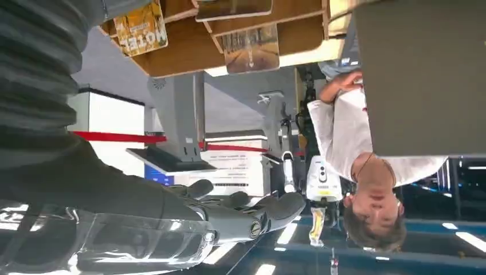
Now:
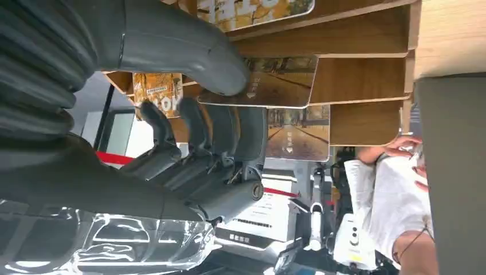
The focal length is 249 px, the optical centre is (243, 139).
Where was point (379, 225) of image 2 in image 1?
[339, 152]
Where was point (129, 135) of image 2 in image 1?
[88, 117]
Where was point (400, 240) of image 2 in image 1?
[357, 162]
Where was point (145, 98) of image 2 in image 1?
[129, 35]
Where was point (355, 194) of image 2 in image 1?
[318, 130]
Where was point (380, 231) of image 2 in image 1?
[341, 157]
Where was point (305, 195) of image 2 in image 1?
[275, 149]
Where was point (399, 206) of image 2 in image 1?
[355, 134]
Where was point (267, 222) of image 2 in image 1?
[244, 181]
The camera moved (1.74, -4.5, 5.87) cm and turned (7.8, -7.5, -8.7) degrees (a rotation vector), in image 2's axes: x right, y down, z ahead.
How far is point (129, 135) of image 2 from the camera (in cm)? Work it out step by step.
Match in image 1: (88, 117)
Lens distortion: small
With the camera's turn undone = (88, 117) rotated by (-7.8, 7.5, 8.7) degrees = (133, 132)
Parallax in x = 133 - 129 = 4 px, too small to triangulate
Estimated depth ≈ 290.5 cm
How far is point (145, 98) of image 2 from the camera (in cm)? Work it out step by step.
Match in image 1: (129, 35)
Lens distortion: small
With the camera's turn undone = (129, 35) rotated by (-7.8, 7.5, 8.7) degrees = (183, 64)
Parallax in x = 183 - 145 = 38 px
Pixels from centre = 183 - 243 = -60 px
Depth = (focal length · move right - pixels from centre · move ahead) / parallax = (249 · 1.74 - (-60) · 5.87) / 38 = (433.26 - (-352.2)) / 38 = 785.46 / 38 = 20.7 cm
